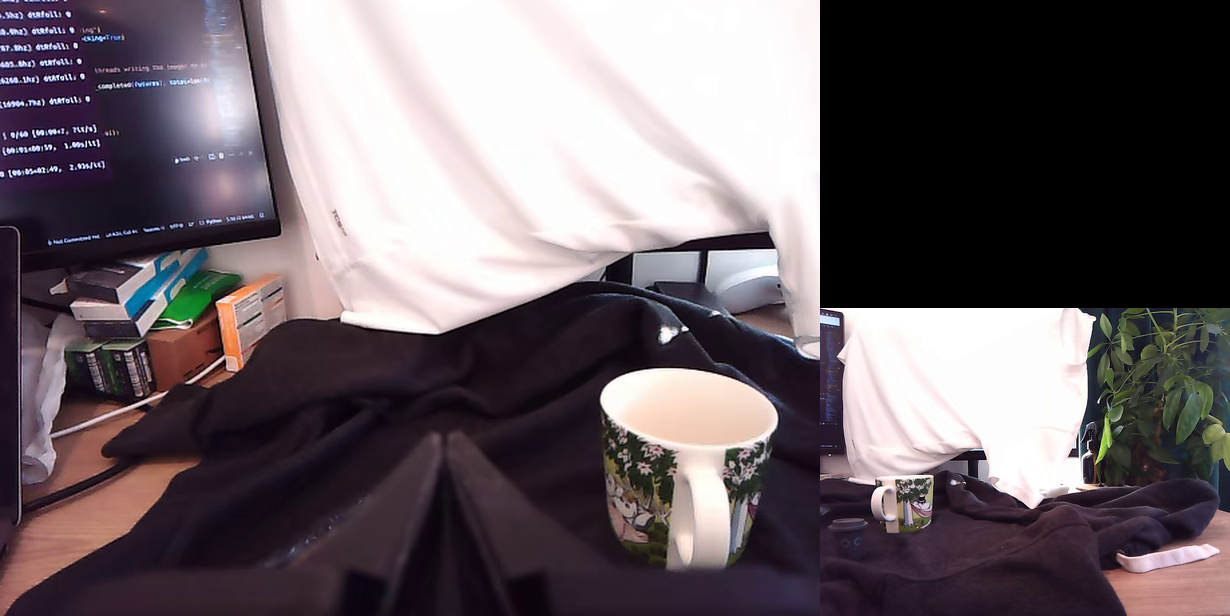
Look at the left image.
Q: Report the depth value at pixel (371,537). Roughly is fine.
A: That's 9 cm.
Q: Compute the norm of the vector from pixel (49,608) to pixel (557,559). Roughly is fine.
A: I get 34 cm.
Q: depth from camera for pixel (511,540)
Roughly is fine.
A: Roughly 8 cm from the viewpoint.
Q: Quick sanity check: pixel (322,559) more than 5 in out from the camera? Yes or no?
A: No
